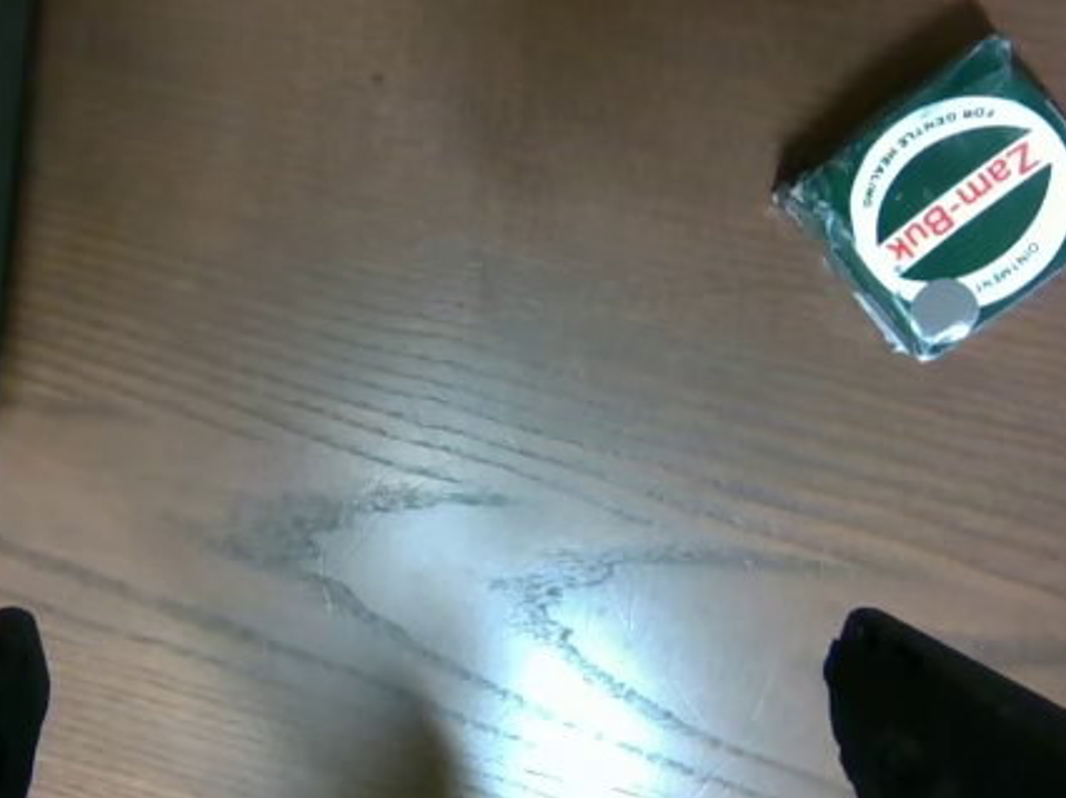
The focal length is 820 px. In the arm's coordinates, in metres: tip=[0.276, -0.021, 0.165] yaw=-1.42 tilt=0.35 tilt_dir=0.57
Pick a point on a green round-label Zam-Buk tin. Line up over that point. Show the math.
Green round-label Zam-Buk tin: at (964, 196)
Going straight down, the gripper lands at: (504, 400)
Offset right in the picture ≈ 0.123 m
Offset up in the picture ≈ 0.064 m
Picture right, in the arm's axes = (cos(yaw), sin(yaw)) = (cos(-1.42), sin(-1.42)) = (0.150, -0.989)
Picture up, in the arm's axes = (-sin(yaw), cos(yaw)) = (0.989, 0.150)
Move = offset right · picture right + offset up · picture up = 0.123 · (0.150, -0.989) + 0.064 · (0.989, 0.150) = (0.082, -0.112) m
Target = tip + move = (0.276, -0.021) + (0.082, -0.112) = (0.358, -0.133) m
Distance to move = √(0.082² + (-0.112)²) = 0.139 m
Lined up before the move (within 0.02 m)? 0.139 ≥ 0.02, so no
